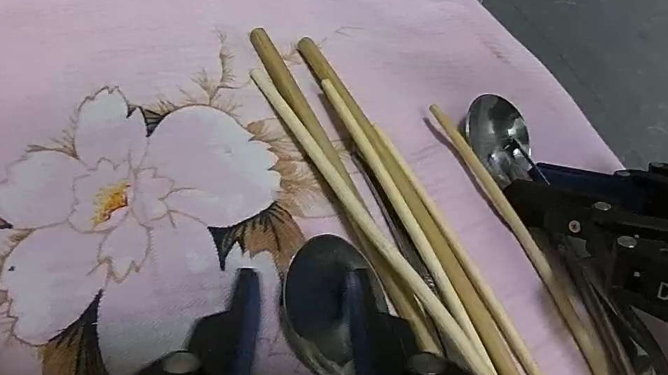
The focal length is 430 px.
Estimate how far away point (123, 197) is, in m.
0.130
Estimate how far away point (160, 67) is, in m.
0.169
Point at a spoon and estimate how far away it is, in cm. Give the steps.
Location: (314, 317)
Opposite edges: (301, 361), (356, 249)
Span in the image = √((356 − 301)² + (361 − 249)²) = 125 px
Real span ≈ 3.7 cm
Depth = focal length × real span ÷ span in the image = 430 × 3.7 ÷ 125 = 12.7 cm
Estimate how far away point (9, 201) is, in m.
0.118
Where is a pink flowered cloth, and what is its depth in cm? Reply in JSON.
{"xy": [35, 163], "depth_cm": 12.9}
